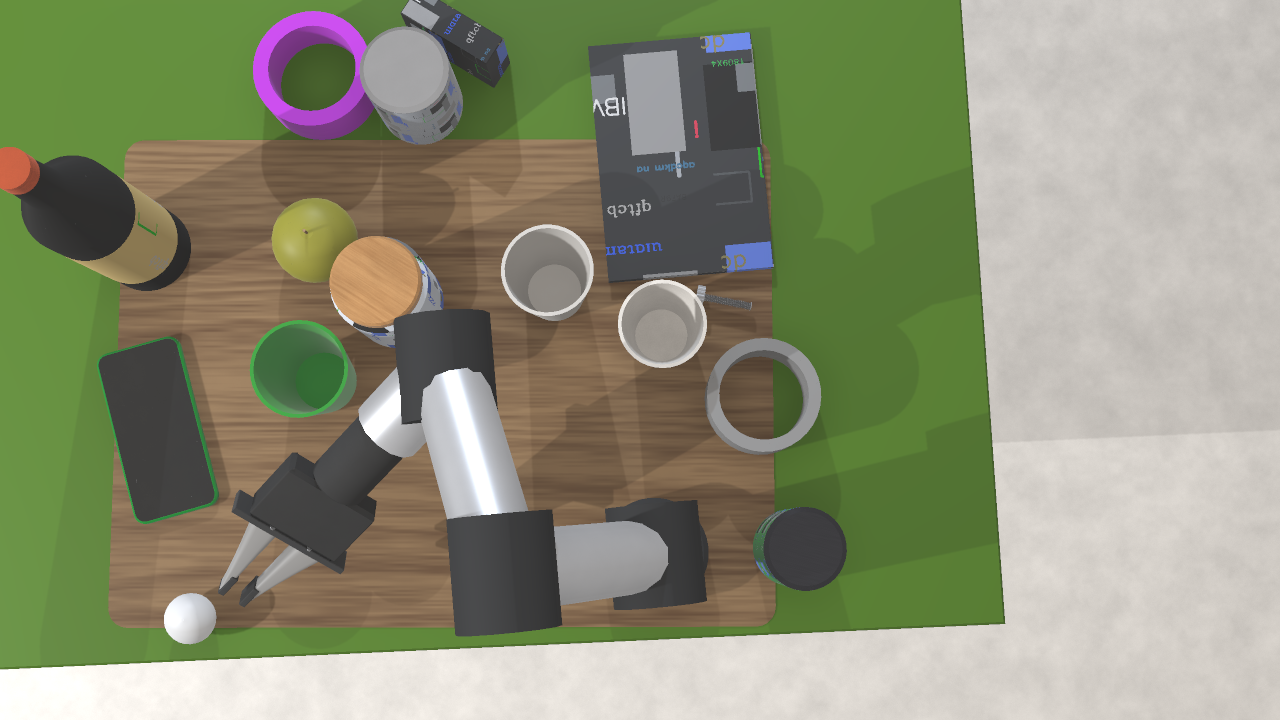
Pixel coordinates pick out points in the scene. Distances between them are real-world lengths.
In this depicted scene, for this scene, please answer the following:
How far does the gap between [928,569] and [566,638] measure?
0.32 meters

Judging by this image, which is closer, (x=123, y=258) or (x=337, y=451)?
(x=337, y=451)

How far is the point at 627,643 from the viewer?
6.906 ft

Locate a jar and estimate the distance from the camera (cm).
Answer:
(382, 286), 122.1 cm

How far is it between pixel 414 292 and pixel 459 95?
213 mm

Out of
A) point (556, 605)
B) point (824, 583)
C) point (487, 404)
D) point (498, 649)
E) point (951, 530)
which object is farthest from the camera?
point (498, 649)

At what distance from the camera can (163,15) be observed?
1.38 m

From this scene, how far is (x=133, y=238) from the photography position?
1.21 metres

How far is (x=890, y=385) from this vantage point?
1339 mm

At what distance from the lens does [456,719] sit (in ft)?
6.87

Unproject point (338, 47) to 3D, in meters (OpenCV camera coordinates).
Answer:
(-0.272, -0.282, 1.374)

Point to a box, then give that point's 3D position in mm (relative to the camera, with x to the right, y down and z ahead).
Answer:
(460, 38), at (-153, -275, 1302)

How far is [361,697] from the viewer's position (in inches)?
82.55

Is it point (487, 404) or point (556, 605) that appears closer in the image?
point (556, 605)

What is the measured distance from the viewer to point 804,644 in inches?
82.87

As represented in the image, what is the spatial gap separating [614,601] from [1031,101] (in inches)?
51.85

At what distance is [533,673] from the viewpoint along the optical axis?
2.10 meters

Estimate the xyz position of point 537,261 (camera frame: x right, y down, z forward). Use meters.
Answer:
(-0.089, -0.085, 1.323)

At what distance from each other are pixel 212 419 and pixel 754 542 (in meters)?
0.48
